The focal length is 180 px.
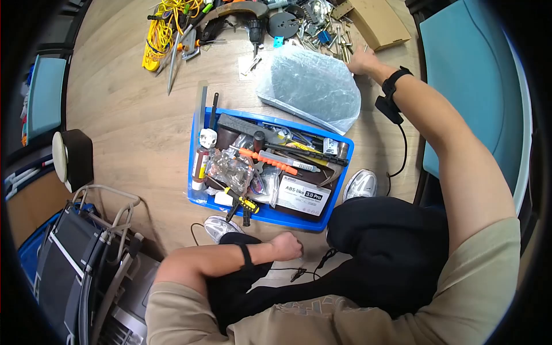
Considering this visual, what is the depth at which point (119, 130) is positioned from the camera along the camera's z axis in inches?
20.96

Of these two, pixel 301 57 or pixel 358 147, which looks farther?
pixel 358 147

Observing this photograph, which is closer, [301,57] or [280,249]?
[301,57]

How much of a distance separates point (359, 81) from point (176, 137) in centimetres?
62.6

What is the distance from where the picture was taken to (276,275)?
2.321ft

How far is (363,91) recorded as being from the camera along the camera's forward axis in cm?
45.4

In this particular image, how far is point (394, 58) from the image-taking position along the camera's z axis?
0.39 m

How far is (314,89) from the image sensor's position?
14.95 inches

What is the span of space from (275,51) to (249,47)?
150mm

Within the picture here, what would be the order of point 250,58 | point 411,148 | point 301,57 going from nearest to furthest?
point 301,57, point 250,58, point 411,148

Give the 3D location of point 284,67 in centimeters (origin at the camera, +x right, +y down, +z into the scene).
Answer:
(2.4, -24.9, 35.7)

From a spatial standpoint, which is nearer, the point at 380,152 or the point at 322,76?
the point at 322,76

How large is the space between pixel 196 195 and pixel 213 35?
1.686ft

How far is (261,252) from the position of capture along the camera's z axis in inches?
16.71

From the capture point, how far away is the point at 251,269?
448mm

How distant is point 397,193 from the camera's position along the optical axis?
0.55 meters

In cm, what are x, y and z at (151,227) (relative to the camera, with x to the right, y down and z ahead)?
(-59.7, 25.7, 67.9)

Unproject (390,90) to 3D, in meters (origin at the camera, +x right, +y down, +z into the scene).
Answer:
(0.212, -0.152, 0.244)

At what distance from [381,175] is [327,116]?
1.004 feet

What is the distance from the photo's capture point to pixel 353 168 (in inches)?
21.03

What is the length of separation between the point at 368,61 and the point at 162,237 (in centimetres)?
99.8

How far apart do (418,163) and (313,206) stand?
18.44 inches

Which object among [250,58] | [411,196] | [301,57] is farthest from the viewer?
[411,196]
